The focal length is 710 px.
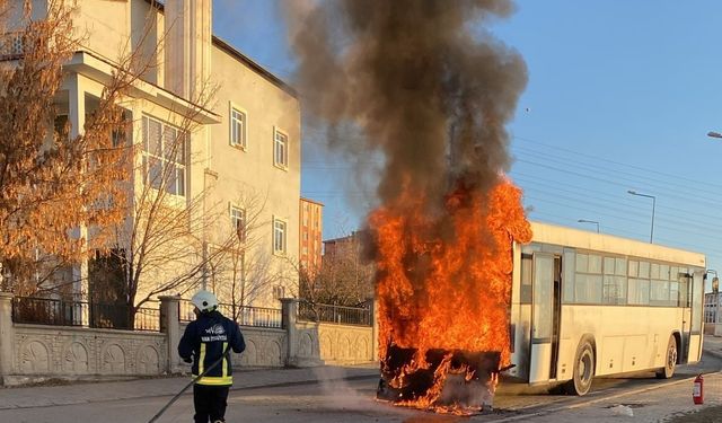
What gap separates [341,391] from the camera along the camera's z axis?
13.5 metres

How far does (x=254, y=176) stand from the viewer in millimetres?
26797

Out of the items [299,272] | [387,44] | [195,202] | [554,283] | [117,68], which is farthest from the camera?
[299,272]

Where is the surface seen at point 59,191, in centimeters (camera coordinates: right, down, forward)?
(-581, -39, 1361)

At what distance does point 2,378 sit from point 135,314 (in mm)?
4081

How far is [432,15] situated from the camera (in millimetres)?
10125

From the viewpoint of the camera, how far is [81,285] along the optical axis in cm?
1680

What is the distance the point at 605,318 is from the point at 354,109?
6845 millimetres

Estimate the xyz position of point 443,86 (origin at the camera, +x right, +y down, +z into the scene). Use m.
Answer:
(1.22, -1.85, 10.42)

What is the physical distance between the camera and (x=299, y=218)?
98.6ft

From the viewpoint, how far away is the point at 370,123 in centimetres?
1056

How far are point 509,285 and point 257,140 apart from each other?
17644 mm

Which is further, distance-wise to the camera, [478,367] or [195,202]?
[195,202]

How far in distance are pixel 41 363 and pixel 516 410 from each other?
886 centimetres

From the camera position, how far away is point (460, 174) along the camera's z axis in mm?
10555

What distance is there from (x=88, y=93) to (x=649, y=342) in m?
14.9

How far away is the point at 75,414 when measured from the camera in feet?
33.5

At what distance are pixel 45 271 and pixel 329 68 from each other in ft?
27.6

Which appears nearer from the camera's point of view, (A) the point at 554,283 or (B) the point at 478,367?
(B) the point at 478,367

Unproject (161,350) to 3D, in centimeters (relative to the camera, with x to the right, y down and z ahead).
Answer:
(-466, 325, 1655)

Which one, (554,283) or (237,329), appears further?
(554,283)

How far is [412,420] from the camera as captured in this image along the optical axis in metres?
9.56

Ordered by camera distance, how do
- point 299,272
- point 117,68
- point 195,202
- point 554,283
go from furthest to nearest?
point 299,272 > point 195,202 > point 117,68 > point 554,283
